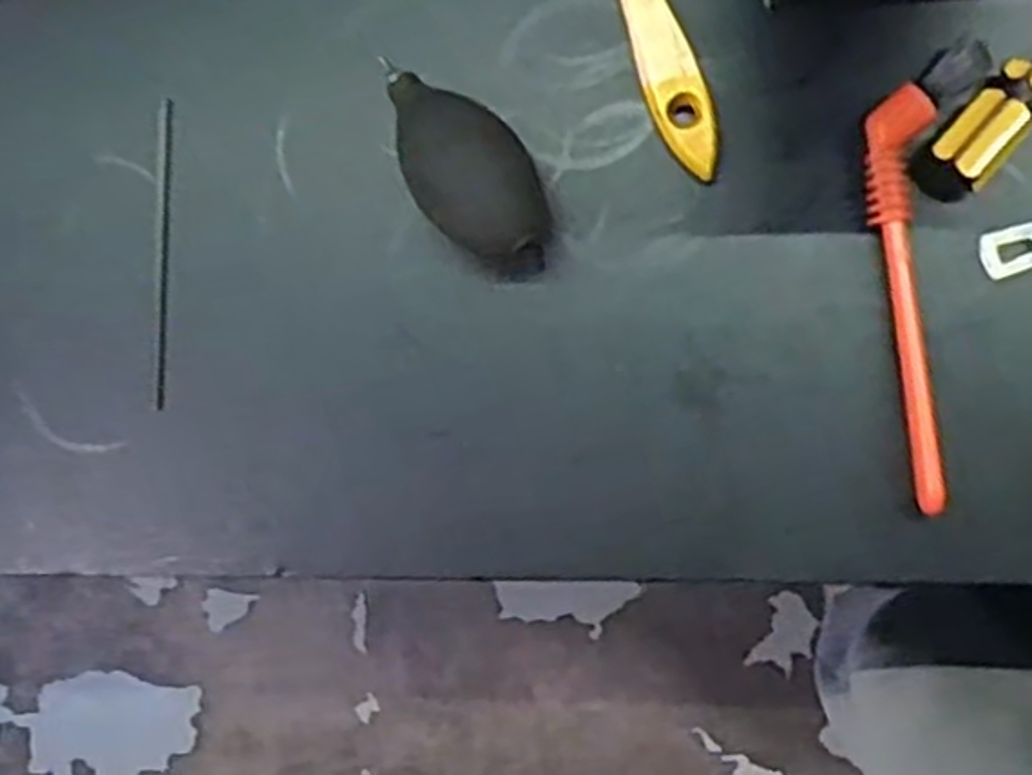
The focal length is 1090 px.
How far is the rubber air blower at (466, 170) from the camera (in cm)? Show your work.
Endpoints: (380, 63), (552, 236)
Physical size ≈ 8.7 cm
Apparent size = √((552 - 380)² + (236 - 63)²) = 244 px
Distance = focal length · physical size / apparent size = 1090 · 8.7 / 244 = 38.9 cm
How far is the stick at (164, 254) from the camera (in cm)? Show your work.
Endpoints: (165, 97), (158, 410)
Physical size ≈ 12.2 cm
Apparent size = √((165 - 158)² + (410 - 97)²) = 313 px
Distance = focal length · physical size / apparent size = 1090 · 12.2 / 313 = 42.5 cm
